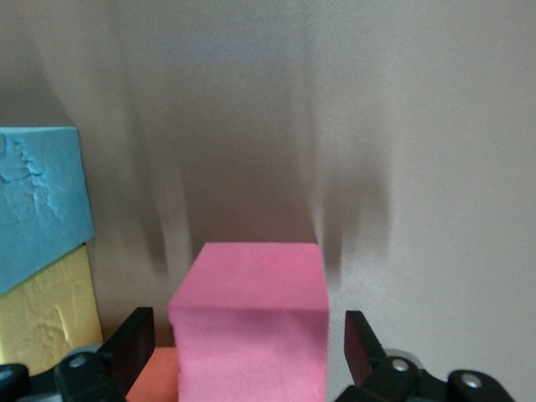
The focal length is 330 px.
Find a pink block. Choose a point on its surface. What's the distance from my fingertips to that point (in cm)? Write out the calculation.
Where the fingertips would meet: at (250, 327), depth ≈ 16.4 cm
Pink block: at (249, 307), depth ≈ 11.0 cm
Forward = object depth - fingertip depth = 11.0 - 16.4 = -5.4 cm
Right of the fingertips ≈ 0.3 cm
Down from the fingertips ≈ -2.7 cm
Distance = √(forward² + right² + down²) = √((-5.4)² + 0.3² + (-2.7)²) = 6.0 cm
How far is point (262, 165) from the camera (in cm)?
16.0
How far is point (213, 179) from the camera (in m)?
0.16
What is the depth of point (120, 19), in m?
0.15
